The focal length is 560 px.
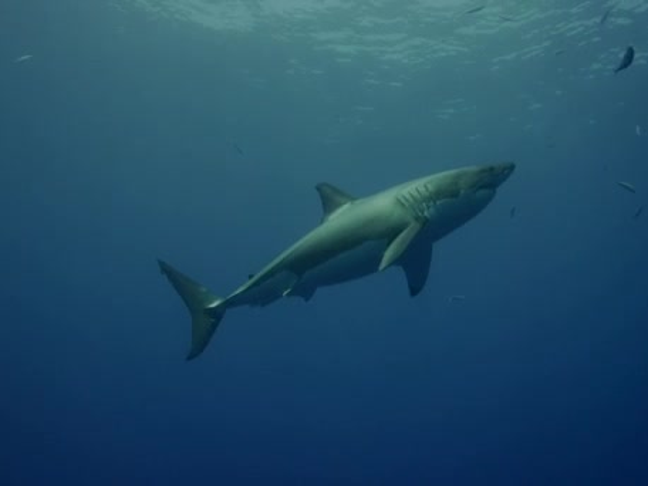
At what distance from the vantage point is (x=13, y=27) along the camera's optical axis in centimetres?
3337

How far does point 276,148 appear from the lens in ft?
164

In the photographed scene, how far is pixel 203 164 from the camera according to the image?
55090mm

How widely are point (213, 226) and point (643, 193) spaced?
48.4 m

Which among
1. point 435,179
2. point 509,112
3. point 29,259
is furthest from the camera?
point 29,259

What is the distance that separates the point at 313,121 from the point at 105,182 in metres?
26.0

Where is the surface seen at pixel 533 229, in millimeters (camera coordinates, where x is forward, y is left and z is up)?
(66819, -25678, 1661)

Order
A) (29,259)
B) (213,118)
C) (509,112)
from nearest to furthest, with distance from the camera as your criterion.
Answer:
1. (509,112)
2. (213,118)
3. (29,259)

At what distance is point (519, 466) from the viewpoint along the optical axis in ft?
150

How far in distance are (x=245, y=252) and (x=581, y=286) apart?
4741 centimetres

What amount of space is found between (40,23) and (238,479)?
35135 mm

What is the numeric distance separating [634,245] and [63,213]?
227ft

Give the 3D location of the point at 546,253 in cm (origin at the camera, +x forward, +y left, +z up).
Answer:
(7366, -3008, -144)

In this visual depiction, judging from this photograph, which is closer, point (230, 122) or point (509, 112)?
point (509, 112)

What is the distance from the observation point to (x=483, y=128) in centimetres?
4041

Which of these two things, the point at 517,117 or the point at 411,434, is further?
the point at 411,434

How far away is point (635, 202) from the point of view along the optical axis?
5646 centimetres

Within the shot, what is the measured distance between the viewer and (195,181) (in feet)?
193

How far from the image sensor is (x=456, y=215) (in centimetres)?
632

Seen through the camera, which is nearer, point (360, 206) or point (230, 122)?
point (360, 206)

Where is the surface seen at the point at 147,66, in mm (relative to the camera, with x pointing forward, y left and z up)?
(37418, 11518, 11577)

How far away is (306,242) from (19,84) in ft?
138

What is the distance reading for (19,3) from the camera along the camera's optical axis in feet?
102
